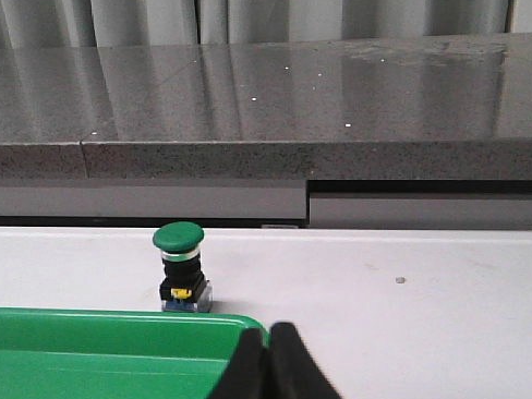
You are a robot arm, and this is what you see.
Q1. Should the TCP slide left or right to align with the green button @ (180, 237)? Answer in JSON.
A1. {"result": "left"}

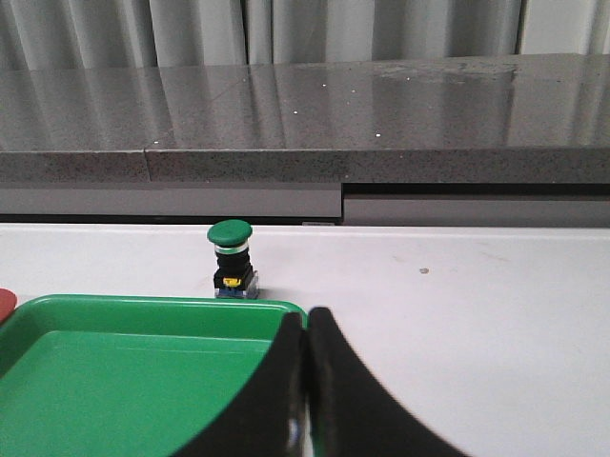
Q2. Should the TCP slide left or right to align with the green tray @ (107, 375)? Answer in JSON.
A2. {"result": "left"}

